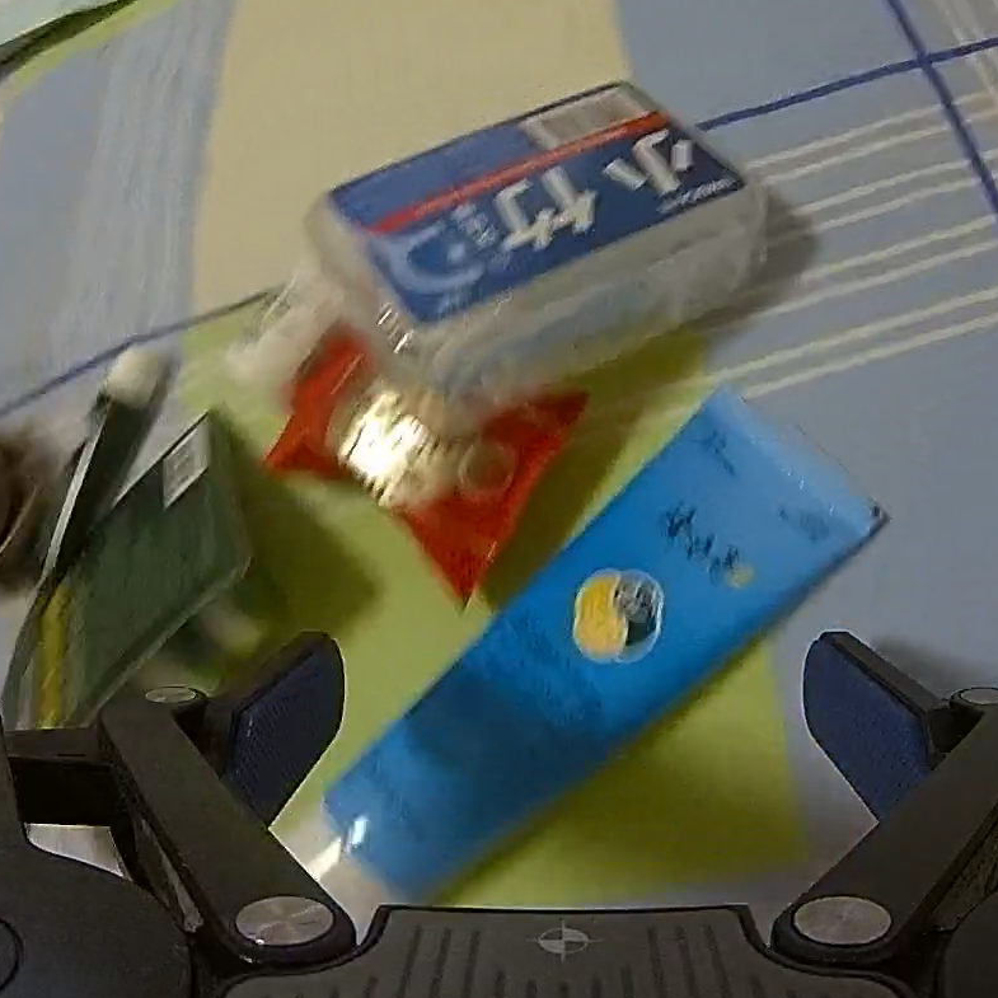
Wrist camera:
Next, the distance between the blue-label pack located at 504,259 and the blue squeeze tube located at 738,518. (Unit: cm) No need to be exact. 7
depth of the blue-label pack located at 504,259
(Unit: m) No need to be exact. 0.18
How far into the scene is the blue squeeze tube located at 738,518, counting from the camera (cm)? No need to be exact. 19
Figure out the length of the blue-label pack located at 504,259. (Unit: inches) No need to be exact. 3
